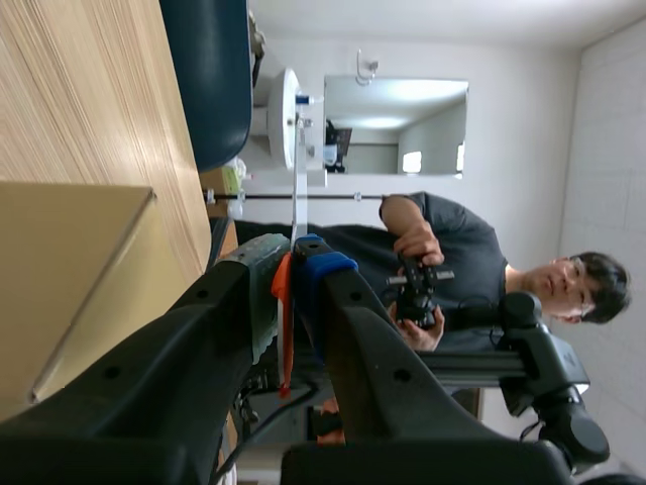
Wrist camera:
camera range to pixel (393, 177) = 265 cm
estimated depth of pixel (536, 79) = 250 cm
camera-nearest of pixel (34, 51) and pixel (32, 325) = Pixel (32, 325)
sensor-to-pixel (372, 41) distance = 246 cm
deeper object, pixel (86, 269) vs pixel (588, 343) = Pixel (588, 343)
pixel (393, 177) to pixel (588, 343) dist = 160 cm
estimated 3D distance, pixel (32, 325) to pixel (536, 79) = 296 cm
